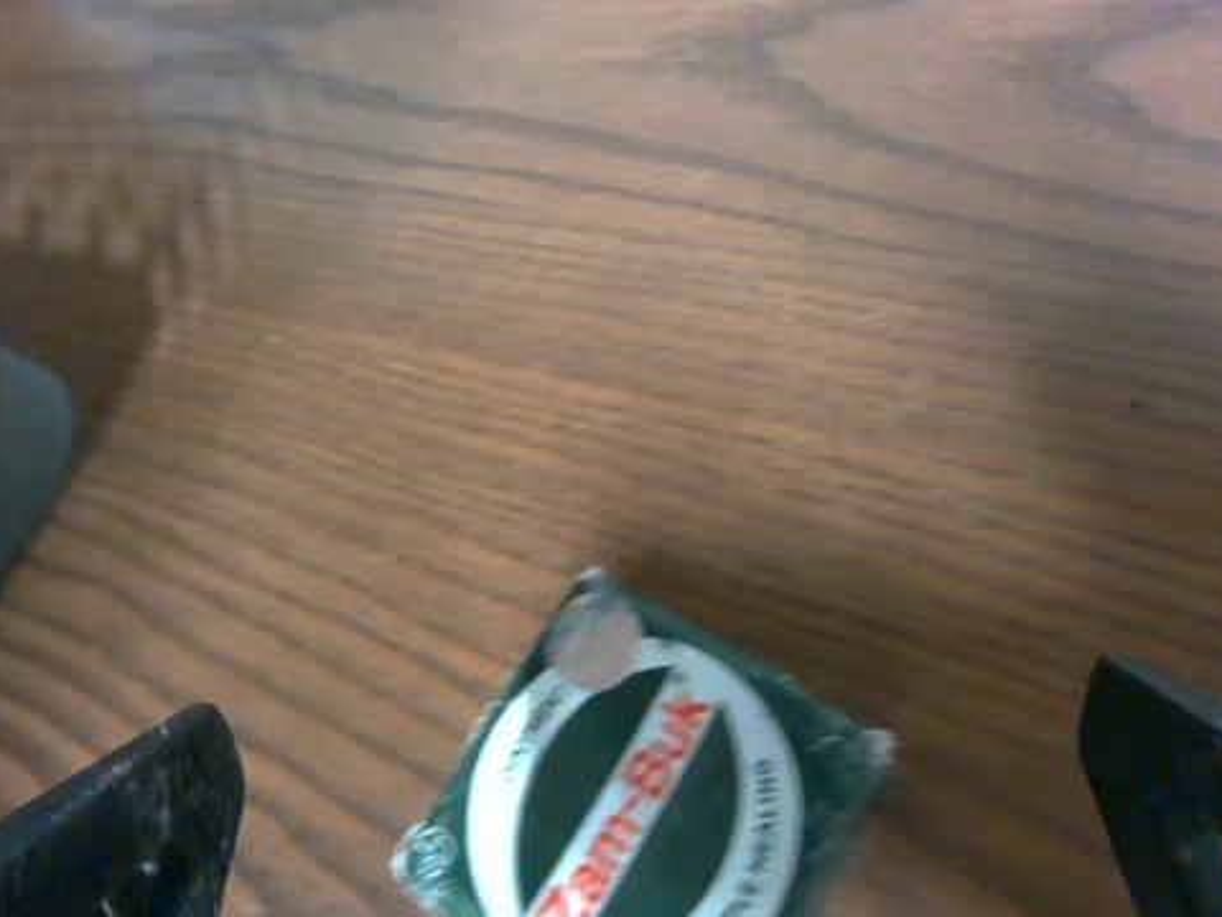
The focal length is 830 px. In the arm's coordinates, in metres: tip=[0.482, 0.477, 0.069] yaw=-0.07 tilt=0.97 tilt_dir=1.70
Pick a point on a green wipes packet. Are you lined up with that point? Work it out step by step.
Green wipes packet: pixel (668, 780)
Where the gripper would land if lowered straight down: (707, 803)
Gap right in the picture ~ -0.007 m
Gap up in the picture ~ 0.004 m
Picture right, in the arm's axes = (cos(yaw), sin(yaw)) = (cos(-0.07), sin(-0.07)) = (0.998, -0.070)
Picture up, in the arm's axes = (-sin(yaw), cos(yaw)) = (0.070, 0.998)
Move = gap right * picture right + gap up * picture up = -0.007 * (0.998, -0.070) + 0.004 * (0.070, 0.998) = (-0.007, 0.004) m
Target = tip + move = (0.482, 0.477) + (-0.007, 0.004) = (0.475, 0.481) m
Distance to move = sqrt((-0.007)**2 + 0.004**2) = 0.008 m
Lined up (within 0.02 m)? 0.008 < 0.02, so yes
